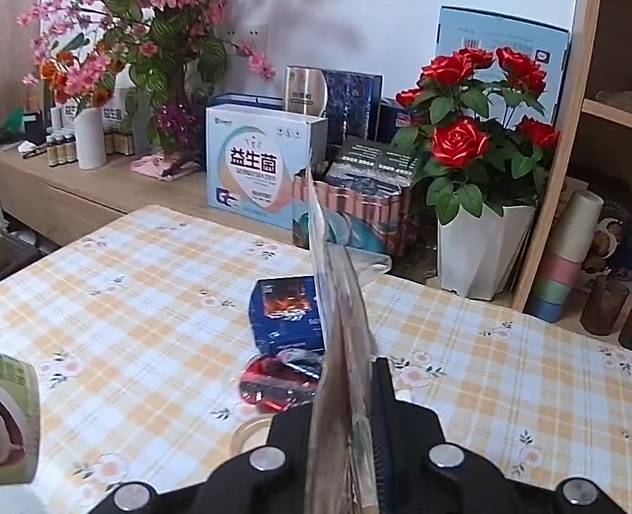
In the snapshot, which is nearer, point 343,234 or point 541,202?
point 541,202

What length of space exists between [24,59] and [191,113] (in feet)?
4.182

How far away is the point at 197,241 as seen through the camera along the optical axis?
2.611ft

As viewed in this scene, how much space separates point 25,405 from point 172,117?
3.716ft

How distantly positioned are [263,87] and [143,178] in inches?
16.98

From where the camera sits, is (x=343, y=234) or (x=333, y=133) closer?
(x=343, y=234)

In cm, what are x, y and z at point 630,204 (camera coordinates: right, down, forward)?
(60.8, -10.8, 68.0)

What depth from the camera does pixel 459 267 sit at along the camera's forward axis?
2.300 feet

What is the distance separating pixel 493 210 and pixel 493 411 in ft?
0.957

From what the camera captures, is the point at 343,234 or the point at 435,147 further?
the point at 343,234

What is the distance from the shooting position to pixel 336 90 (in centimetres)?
87.0

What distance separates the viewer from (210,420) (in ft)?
1.437

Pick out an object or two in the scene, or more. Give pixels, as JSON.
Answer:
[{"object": "flat printed wrapper", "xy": [340, 367]}]

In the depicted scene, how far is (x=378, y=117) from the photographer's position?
0.904 m

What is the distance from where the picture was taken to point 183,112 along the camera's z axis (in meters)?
1.155

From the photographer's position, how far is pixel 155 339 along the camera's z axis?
54.7 cm

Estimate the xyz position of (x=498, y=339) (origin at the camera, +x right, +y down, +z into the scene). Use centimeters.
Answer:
(26.6, 12.0, 58.7)

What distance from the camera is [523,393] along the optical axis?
488 millimetres
